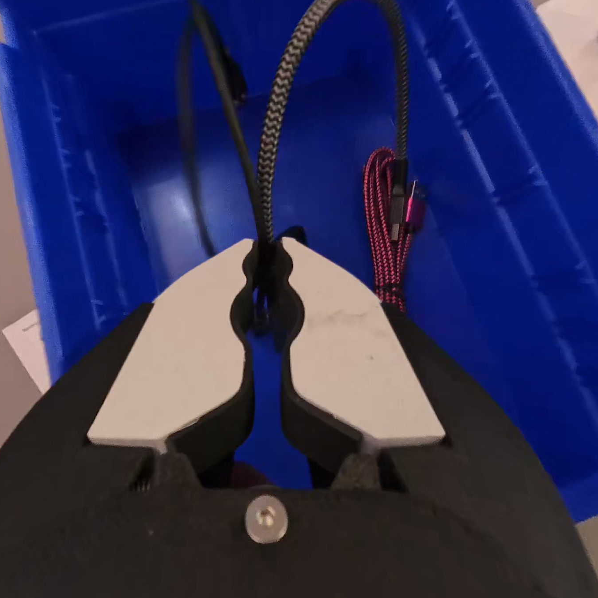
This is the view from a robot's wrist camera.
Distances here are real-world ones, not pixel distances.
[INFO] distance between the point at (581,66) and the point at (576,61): 0.5 cm
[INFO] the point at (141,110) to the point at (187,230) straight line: 8.3 cm
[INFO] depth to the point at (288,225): 22.7 cm
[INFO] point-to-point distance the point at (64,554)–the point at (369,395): 5.4 cm
